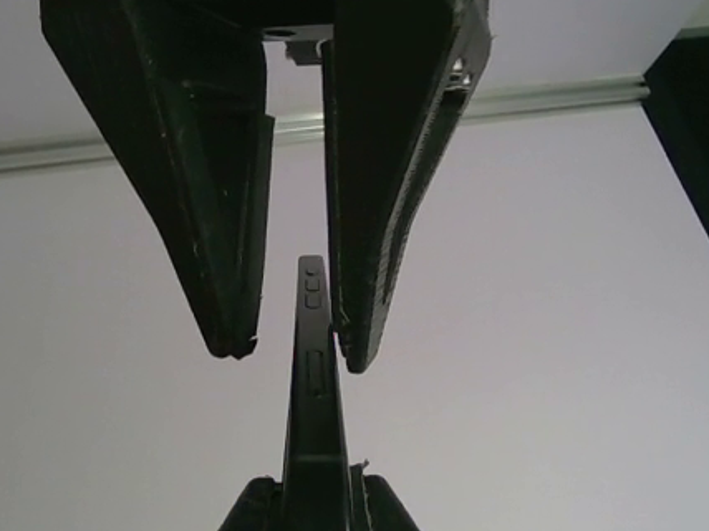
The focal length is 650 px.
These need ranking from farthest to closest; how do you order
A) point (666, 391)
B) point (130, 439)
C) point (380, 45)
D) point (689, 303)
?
point (689, 303) → point (666, 391) → point (130, 439) → point (380, 45)

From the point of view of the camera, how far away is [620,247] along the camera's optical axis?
2.489ft

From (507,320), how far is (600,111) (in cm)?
33.7

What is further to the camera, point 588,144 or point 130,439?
point 588,144

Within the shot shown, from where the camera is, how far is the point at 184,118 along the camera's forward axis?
121 millimetres

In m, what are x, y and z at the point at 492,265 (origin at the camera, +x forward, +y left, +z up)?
(0.721, -0.150, 0.000)

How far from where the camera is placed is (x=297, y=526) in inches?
2.91

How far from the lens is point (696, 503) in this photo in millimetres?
638

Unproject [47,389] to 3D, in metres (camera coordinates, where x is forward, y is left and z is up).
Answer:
(0.592, 0.291, -0.118)

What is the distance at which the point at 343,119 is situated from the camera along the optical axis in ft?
0.354

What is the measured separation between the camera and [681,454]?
0.658 metres

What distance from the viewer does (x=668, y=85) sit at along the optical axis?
241.0cm

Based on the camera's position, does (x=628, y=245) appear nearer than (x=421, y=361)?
No

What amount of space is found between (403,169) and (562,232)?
68.3 cm

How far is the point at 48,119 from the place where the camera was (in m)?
0.665

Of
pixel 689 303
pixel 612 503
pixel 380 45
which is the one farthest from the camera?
pixel 689 303

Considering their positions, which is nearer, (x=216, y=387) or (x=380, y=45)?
(x=380, y=45)

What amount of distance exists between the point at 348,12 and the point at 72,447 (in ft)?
1.888

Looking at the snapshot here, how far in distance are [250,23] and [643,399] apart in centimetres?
64.8

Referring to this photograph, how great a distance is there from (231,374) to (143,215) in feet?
0.671

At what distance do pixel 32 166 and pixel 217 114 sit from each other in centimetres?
63.2

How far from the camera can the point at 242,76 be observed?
149 millimetres

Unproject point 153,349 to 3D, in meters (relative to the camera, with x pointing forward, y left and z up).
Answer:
(0.626, 0.198, -0.083)
